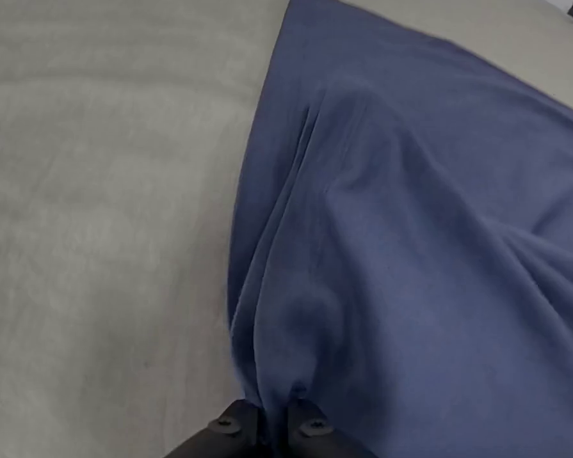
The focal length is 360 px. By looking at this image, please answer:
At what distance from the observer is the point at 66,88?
167mm

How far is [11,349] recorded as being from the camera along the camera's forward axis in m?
0.10

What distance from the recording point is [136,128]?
161 mm

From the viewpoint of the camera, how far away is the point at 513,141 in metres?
0.23

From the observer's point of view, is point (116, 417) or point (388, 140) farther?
point (388, 140)

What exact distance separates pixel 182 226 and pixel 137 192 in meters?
0.03

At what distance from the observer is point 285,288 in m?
0.13

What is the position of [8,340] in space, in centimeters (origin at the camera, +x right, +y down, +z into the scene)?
(-10.1, 4.0, 10.2)

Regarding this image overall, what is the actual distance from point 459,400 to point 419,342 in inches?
1.35

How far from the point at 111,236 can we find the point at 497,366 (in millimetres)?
180

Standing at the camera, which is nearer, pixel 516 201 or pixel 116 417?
pixel 116 417

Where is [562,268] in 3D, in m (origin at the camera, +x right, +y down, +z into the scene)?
(0.166, 0.022, 0.177)

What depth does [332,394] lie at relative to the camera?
0.410 feet

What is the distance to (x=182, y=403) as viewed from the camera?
10.8cm

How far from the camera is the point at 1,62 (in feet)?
0.56

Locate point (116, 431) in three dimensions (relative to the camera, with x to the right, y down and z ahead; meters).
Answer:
(-0.055, 0.066, 0.098)

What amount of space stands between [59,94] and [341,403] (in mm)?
204

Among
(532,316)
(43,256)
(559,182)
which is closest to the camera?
(43,256)

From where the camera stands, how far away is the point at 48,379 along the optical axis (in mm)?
100

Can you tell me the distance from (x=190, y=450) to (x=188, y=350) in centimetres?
4.6

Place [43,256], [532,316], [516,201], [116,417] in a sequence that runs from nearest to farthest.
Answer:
[116,417] → [43,256] → [532,316] → [516,201]
